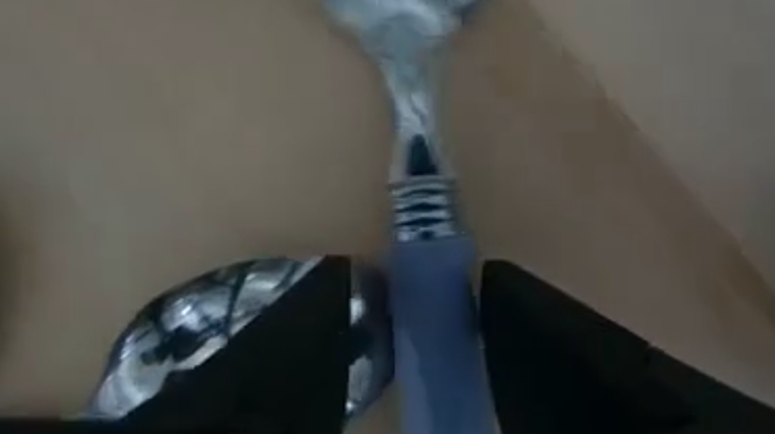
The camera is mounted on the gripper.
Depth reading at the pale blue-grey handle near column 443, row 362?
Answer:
10.0 centimeters
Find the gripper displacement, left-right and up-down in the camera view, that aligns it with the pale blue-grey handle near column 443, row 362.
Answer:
Right by 0.1 centimeters; down by 0.4 centimeters
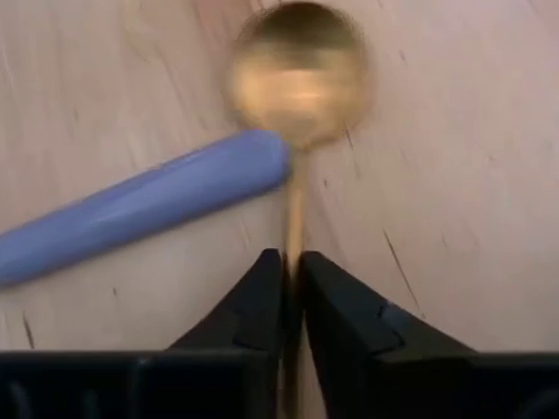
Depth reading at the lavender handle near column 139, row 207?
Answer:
11.0 centimeters
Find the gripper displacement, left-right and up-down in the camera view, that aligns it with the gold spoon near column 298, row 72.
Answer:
Right by 0.1 centimeters; up by 4.8 centimeters
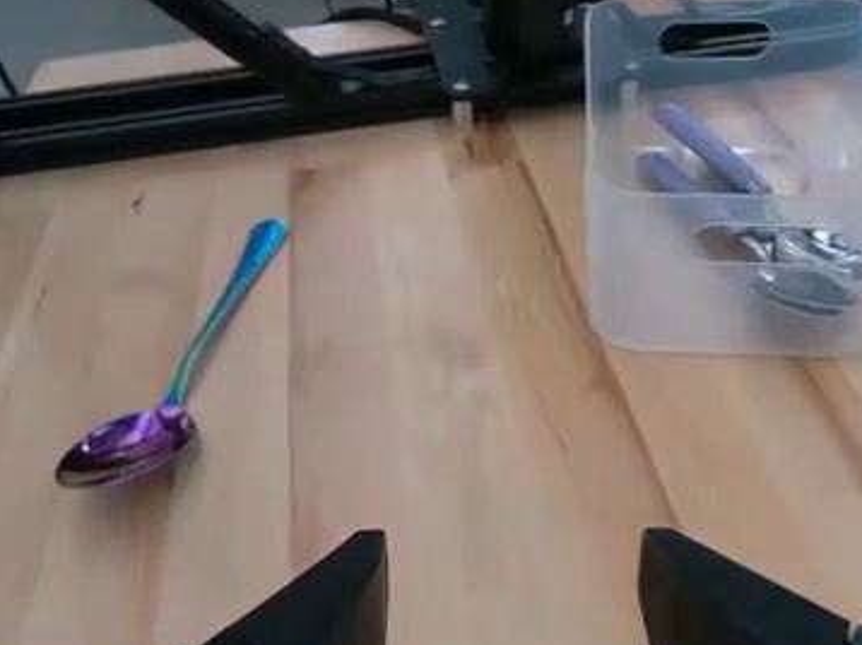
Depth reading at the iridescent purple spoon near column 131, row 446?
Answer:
29.7 centimeters
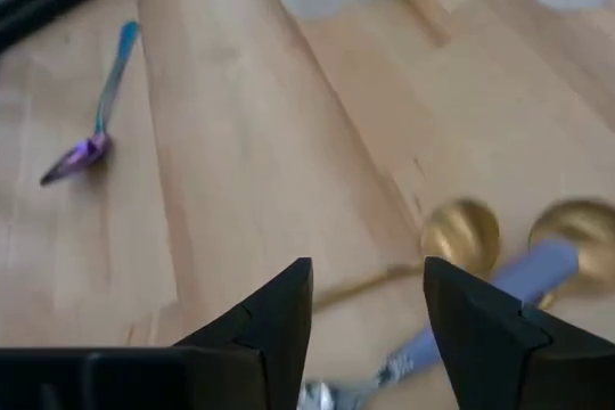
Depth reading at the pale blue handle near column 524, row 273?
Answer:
16.1 centimeters
